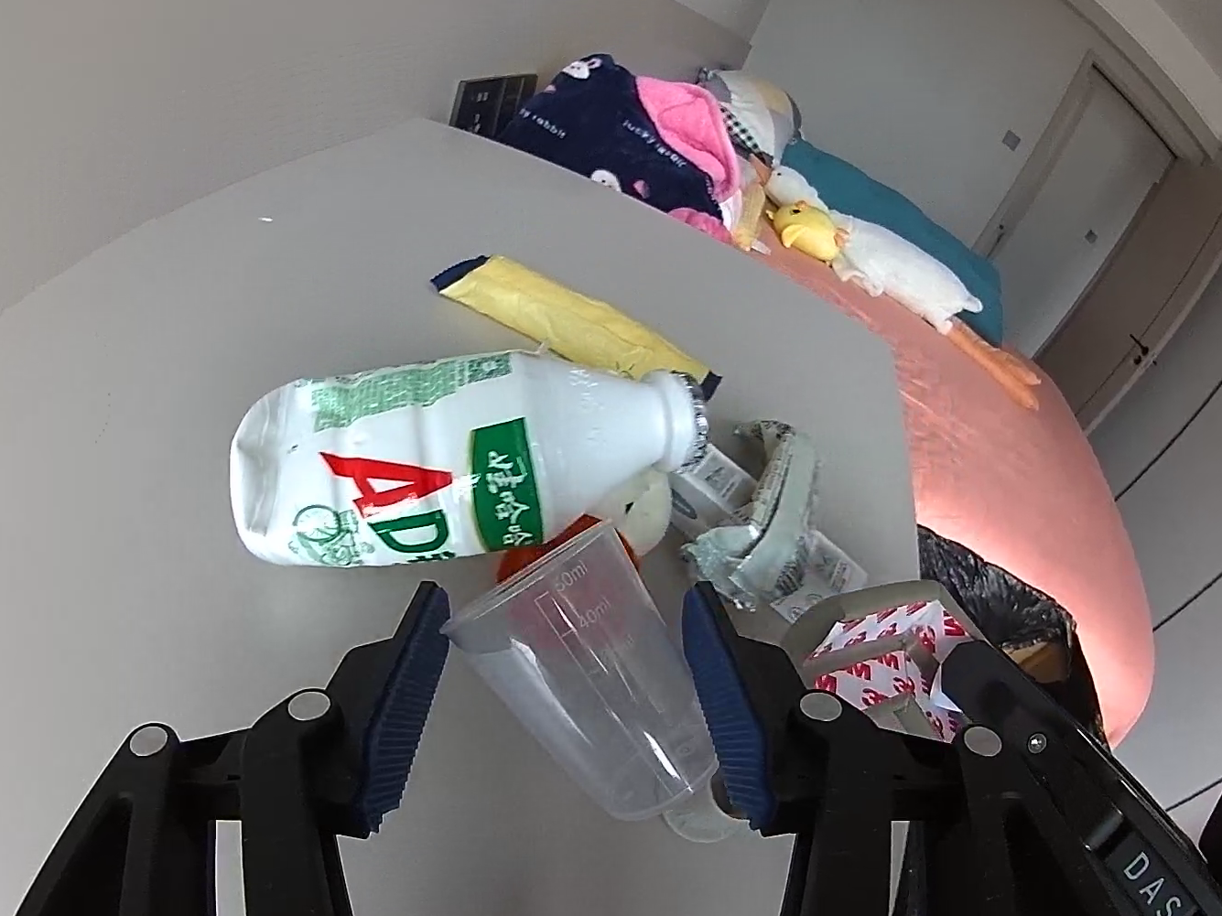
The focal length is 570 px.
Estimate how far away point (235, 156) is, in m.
0.290
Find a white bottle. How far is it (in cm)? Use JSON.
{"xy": [440, 459], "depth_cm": 14.5}
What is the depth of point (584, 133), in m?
0.548
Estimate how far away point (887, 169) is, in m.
2.290
